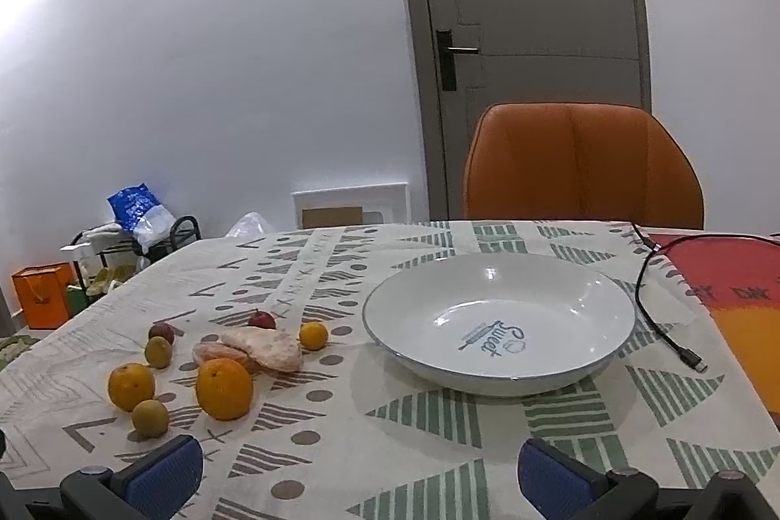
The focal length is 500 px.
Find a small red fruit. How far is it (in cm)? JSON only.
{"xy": [261, 319], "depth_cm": 44.6}
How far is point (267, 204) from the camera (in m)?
2.039
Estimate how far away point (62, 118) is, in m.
2.011
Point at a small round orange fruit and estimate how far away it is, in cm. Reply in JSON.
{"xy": [224, 382], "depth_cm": 33.2}
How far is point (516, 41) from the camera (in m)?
1.550
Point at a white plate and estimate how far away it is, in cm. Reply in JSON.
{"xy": [496, 322], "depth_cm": 40.9}
